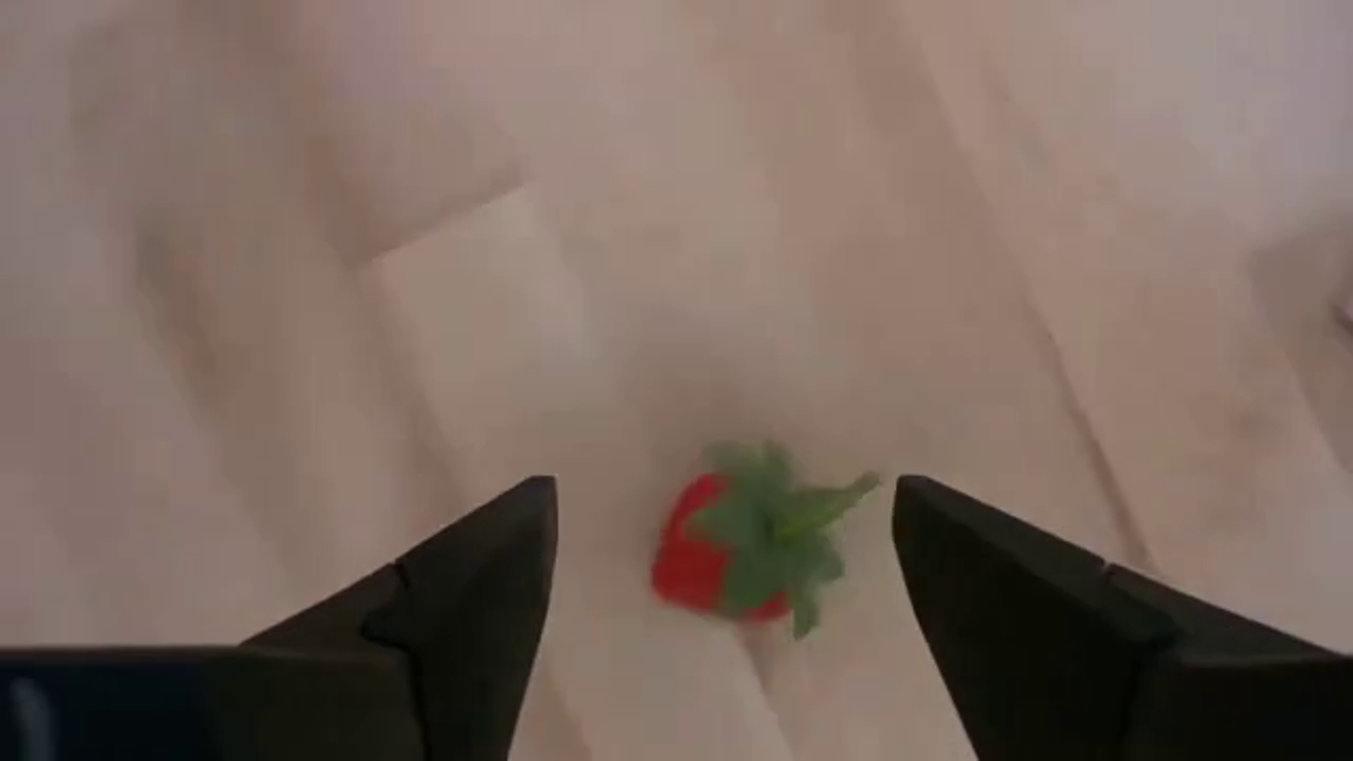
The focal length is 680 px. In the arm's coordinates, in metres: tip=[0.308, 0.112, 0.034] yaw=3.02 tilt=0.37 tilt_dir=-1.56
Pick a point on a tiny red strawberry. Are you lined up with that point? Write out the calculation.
Tiny red strawberry: pixel (745, 554)
Spot straight below the gripper: (727, 464)
Error right in the picture ≈ 0.003 m
Error up in the picture ≈ -0.020 m
Picture right, in the arm's axes = (cos(yaw), sin(yaw)) = (cos(3.02), sin(3.02)) = (-0.993, 0.121)
Picture up, in the arm's axes = (-sin(yaw), cos(yaw)) = (-0.121, -0.993)
Move = error right * picture right + error up * picture up = 0.003 * (-0.993, 0.121) + (-0.020) * (-0.121, -0.993) = (-0.001, 0.020) m
New position = tip + move = (0.308, 0.112) + (-0.001, 0.020) = (0.307, 0.132) m
Length of the move = sqrt((-0.001)^2 + 0.020^2) = 0.02002 m
Lined up (within 0.02 m)? 0.02002 >= 0.02, so no
